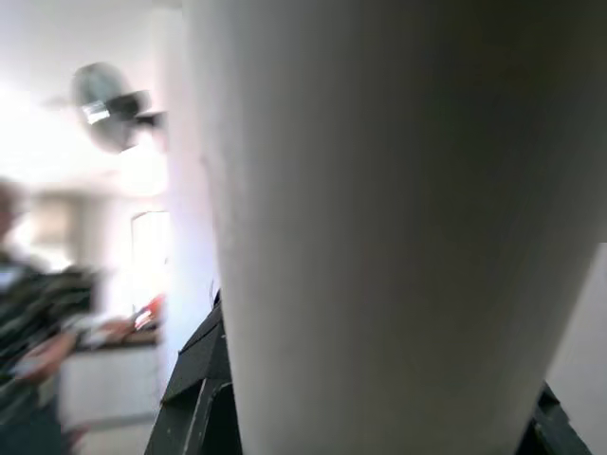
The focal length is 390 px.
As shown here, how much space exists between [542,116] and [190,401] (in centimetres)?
6.3

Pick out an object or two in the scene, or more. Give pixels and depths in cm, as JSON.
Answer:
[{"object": "leg", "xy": [399, 237], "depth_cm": 4.5}]

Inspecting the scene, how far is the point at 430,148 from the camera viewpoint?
41 mm

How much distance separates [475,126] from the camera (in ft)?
0.131

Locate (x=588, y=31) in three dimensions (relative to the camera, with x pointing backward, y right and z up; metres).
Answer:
(-0.039, 0.029, 0.019)

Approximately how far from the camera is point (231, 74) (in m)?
0.047

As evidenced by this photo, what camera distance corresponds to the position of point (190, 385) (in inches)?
2.50

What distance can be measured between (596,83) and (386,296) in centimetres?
3.3

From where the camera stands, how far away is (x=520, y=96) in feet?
0.130

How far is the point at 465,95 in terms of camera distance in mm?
39

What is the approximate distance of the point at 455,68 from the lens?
3.9 centimetres

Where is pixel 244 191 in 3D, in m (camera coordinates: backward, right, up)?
(-0.051, -0.008, 0.004)

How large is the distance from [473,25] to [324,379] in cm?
4.7

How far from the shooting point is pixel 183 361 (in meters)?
0.069
